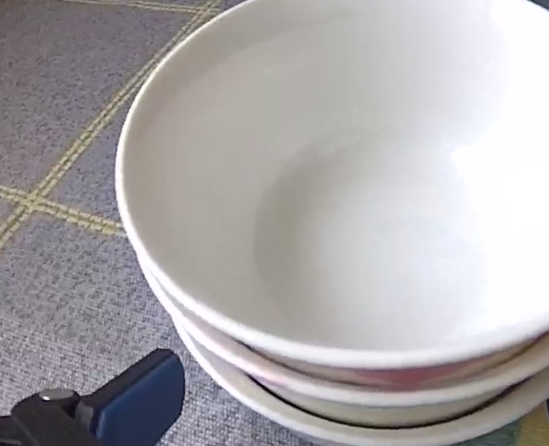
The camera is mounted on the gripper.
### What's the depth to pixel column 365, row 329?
14.5 centimetres.

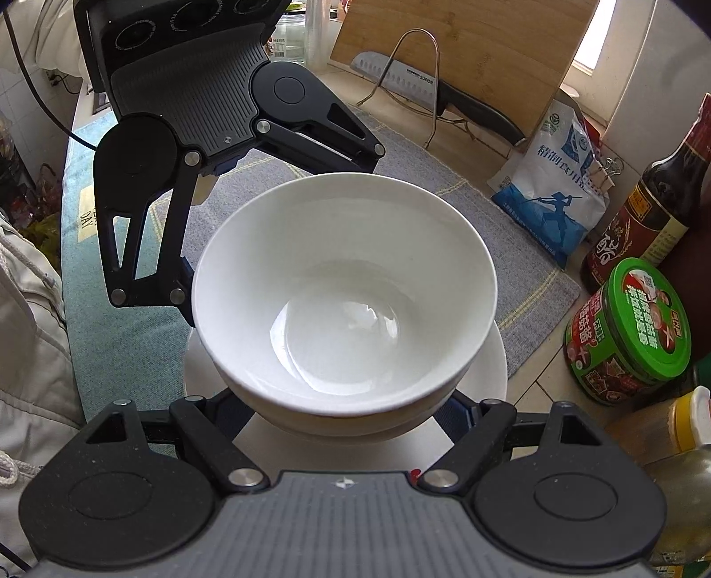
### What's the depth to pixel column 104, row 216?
11.4 centimetres.

